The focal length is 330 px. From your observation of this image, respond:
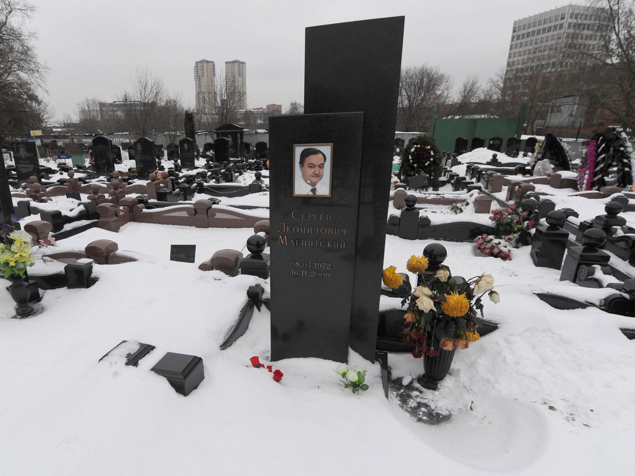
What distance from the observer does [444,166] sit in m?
20.2

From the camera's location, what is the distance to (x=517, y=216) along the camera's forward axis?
786 centimetres

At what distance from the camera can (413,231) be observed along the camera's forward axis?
8.68 meters

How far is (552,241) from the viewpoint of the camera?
652 cm

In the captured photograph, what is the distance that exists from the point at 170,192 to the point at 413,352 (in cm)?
1248

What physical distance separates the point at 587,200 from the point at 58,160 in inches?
1337

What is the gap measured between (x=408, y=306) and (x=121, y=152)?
83.5 feet

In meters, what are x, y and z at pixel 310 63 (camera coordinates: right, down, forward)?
(-0.06, -1.56, 2.96)

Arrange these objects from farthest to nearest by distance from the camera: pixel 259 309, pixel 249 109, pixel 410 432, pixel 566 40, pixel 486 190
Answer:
pixel 249 109
pixel 566 40
pixel 486 190
pixel 259 309
pixel 410 432

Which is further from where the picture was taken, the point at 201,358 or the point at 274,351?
the point at 274,351

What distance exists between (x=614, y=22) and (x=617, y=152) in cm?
1638

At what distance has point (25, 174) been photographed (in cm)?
1450

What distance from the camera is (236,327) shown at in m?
3.54

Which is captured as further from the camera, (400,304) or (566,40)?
(566,40)

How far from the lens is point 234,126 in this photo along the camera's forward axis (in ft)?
88.5

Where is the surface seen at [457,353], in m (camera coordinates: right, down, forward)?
(1.52, 1.25, 3.61)

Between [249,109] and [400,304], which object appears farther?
[249,109]

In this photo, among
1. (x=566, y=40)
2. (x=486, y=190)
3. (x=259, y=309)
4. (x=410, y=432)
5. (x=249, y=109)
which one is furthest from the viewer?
(x=249, y=109)

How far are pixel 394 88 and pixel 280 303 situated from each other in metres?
2.28

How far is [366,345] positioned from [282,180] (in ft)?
6.28

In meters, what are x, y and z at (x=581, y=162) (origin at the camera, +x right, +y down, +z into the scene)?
(9.53, -2.71, 12.00)

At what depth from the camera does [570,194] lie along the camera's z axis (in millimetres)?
10852

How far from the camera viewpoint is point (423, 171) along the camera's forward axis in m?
13.0
